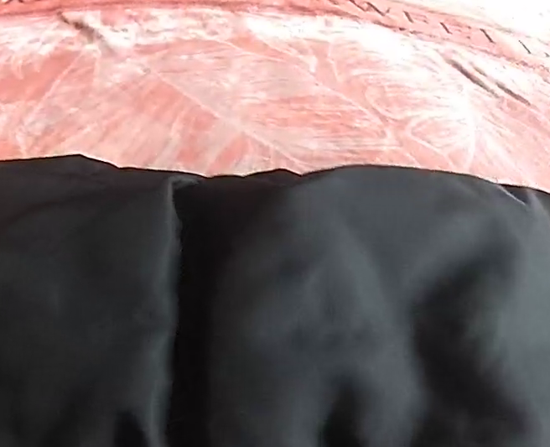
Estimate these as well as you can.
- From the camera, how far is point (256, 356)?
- about 0.126 m
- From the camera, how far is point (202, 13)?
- about 0.419 m
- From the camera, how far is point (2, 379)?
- about 0.116 m
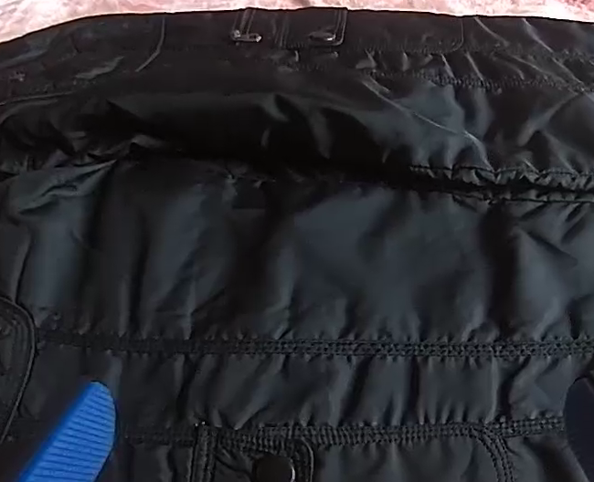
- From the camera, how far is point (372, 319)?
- about 0.281 m
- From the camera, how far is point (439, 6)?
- about 0.463 m
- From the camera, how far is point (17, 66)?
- about 0.450 m
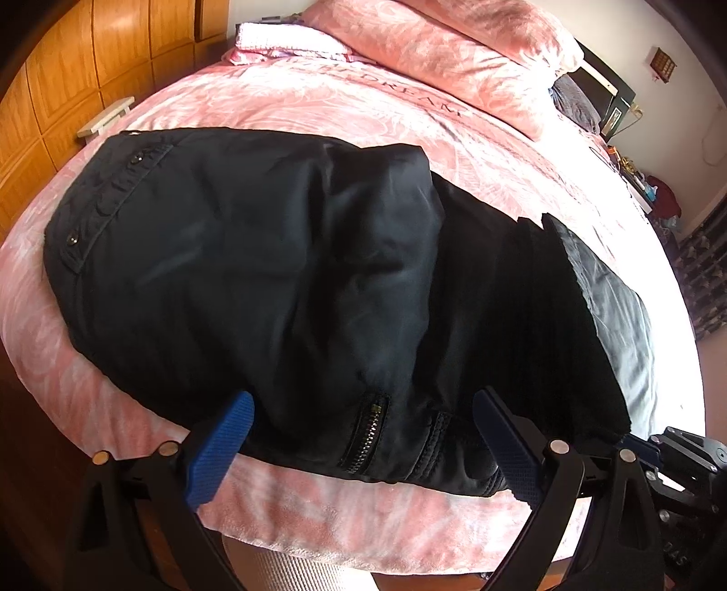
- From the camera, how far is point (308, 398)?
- about 0.119 m
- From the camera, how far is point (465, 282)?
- about 0.167 m
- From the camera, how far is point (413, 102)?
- about 0.377 m
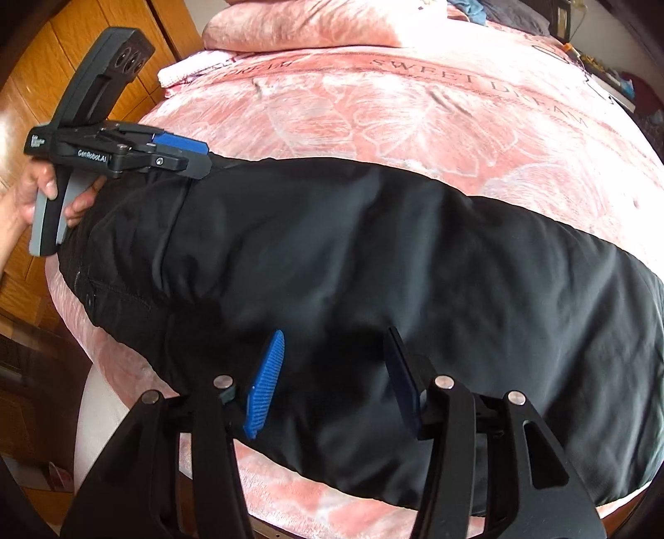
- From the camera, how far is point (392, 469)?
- about 0.093 m
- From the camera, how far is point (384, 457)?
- about 0.097 m
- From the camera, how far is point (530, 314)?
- about 0.111 m
